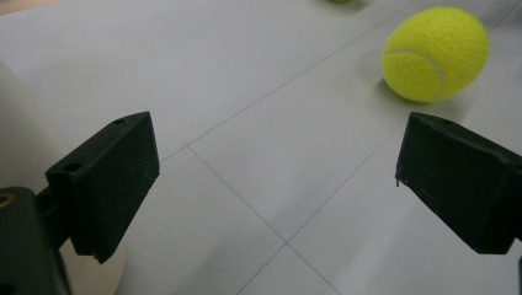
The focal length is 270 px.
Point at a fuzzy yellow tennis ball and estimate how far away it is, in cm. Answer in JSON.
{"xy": [437, 44], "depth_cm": 17.2}
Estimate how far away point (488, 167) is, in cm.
6.2
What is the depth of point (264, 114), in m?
0.200
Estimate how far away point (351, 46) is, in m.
0.269
